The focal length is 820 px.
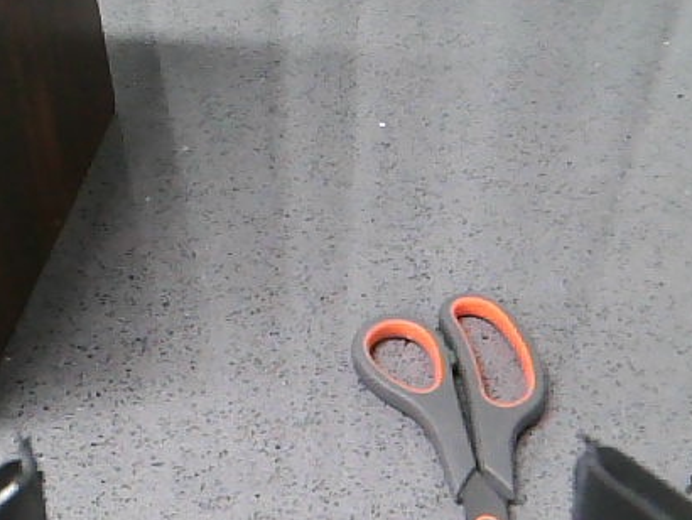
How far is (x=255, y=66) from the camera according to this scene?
21.79 inches

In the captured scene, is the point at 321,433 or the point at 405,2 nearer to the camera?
the point at 321,433

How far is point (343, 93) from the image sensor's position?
1.739 feet

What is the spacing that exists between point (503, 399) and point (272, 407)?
0.315 feet

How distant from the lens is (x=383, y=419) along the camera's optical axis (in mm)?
335

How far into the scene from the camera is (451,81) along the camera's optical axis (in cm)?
54.4

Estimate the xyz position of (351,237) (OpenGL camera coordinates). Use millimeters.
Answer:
(3, 12, -422)

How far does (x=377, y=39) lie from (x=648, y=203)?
23.1 cm

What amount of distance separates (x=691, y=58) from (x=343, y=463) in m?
0.404

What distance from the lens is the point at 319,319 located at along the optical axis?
37.7 cm

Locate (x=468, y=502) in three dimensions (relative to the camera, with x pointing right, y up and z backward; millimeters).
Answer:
(44, -88, -300)

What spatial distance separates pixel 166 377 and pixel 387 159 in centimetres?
19.5

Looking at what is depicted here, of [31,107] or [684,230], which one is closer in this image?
[31,107]

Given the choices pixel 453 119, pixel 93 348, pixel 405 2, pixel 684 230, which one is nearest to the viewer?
pixel 93 348

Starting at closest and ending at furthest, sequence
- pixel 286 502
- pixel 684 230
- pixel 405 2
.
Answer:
pixel 286 502
pixel 684 230
pixel 405 2

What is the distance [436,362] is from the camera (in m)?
0.347

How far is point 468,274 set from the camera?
0.404 meters

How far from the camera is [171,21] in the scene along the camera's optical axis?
0.599 meters

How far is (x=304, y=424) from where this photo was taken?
1.088 ft

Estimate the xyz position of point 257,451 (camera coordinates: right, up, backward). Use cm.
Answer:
(-3.5, -7.5, -32.1)

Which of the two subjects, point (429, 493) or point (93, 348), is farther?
point (93, 348)

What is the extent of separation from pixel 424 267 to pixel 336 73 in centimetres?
19.6

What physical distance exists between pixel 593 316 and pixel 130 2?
42.1 cm
